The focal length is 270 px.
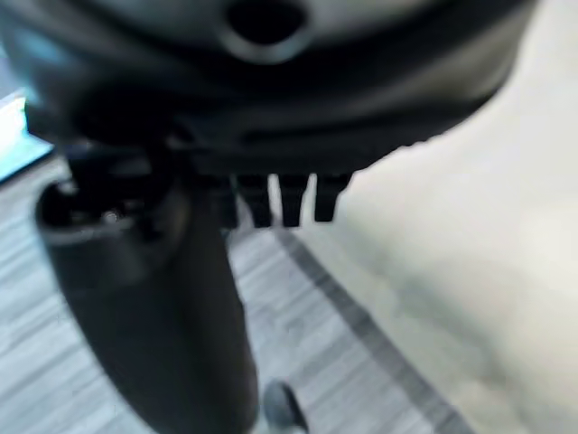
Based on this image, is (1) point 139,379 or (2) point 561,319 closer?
(1) point 139,379

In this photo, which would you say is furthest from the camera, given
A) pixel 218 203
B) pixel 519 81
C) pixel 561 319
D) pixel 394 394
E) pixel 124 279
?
pixel 394 394

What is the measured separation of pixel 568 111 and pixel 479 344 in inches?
9.01

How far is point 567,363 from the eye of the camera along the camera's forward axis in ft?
0.678

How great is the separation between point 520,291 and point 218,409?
10.26 inches

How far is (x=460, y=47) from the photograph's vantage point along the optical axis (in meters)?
0.044

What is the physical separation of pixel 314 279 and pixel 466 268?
0.492m

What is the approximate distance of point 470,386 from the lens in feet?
0.910

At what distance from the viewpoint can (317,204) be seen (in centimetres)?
13.2

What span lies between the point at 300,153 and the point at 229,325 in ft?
0.151

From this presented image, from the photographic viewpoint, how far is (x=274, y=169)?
0.204ft

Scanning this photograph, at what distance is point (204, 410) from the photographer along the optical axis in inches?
2.76

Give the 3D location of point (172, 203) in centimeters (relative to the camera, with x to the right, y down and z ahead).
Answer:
(-2.2, -0.4, 5.2)

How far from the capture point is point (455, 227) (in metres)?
0.252

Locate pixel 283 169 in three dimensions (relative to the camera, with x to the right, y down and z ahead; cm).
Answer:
(-0.1, -1.3, 6.2)

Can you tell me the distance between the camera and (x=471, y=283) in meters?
0.238

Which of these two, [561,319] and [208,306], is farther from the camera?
[561,319]

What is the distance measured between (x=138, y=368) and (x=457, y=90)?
0.286 feet

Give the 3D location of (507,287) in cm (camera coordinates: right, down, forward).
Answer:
(18.3, 5.1, 22.8)

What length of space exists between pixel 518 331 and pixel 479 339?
0.031m

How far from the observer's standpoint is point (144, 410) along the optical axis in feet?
0.227

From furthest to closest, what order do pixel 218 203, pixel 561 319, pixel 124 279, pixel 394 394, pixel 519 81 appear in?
pixel 394 394 → pixel 519 81 → pixel 561 319 → pixel 218 203 → pixel 124 279

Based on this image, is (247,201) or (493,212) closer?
(247,201)
